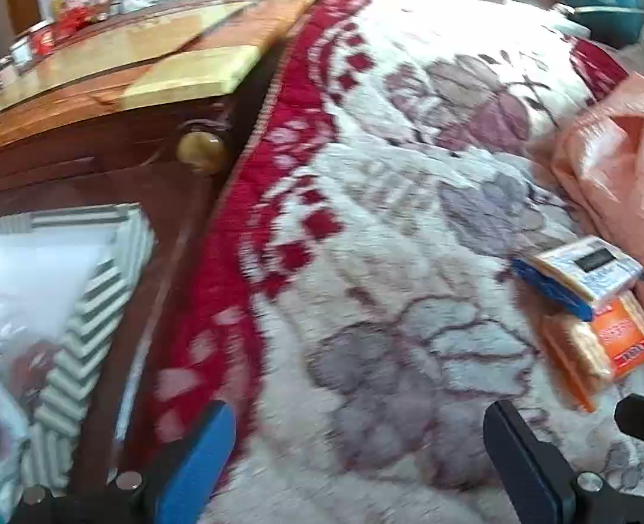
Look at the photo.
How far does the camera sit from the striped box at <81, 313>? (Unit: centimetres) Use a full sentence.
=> The range from the camera to the striped box at <81, 313> is 16.5 centimetres.
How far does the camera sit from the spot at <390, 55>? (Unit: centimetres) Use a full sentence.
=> The range from the camera to the spot at <390, 55> is 37.0 centimetres.
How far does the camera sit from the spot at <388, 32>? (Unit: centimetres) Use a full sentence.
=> The range from the camera to the spot at <388, 32> is 37.9 centimetres.
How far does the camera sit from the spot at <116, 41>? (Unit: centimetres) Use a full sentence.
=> The range from the camera to the spot at <116, 41> is 75.1 centimetres.
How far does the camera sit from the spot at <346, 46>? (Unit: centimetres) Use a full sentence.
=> The range from the camera to the spot at <346, 46> is 38.1 centimetres.
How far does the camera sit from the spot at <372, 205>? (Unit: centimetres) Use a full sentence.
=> The range from the camera to the spot at <372, 205> is 27.4 centimetres.
